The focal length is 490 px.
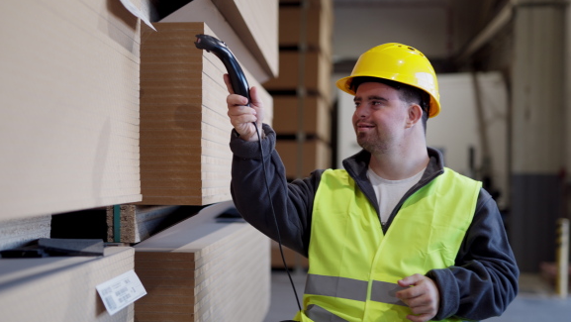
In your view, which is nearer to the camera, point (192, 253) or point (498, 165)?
point (192, 253)

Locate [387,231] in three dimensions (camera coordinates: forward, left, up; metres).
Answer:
(1.70, -0.35, -0.24)

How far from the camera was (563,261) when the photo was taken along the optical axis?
5162 millimetres

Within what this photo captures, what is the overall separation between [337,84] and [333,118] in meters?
6.47

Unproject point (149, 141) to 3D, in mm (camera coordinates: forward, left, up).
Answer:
(1447, 399, 58)

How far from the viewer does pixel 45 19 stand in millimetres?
811

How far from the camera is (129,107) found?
1.18 metres

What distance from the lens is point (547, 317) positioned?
4405 millimetres

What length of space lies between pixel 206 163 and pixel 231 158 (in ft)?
1.50

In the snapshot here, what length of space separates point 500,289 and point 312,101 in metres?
4.43

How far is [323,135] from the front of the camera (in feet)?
21.2

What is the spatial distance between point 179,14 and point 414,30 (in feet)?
25.8

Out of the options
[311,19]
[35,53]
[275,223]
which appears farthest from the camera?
[311,19]

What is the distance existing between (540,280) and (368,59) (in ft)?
16.8

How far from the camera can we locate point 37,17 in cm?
79

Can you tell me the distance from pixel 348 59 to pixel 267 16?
21.6ft

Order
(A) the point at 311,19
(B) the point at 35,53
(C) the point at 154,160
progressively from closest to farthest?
(B) the point at 35,53, (C) the point at 154,160, (A) the point at 311,19

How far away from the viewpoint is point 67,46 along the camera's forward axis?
2.89 feet

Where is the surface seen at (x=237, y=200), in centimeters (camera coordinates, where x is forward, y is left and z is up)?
(166, 16, -13)

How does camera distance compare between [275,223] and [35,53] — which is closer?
[35,53]

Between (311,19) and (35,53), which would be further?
(311,19)

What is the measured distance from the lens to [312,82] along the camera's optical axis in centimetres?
590

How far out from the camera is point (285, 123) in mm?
5870
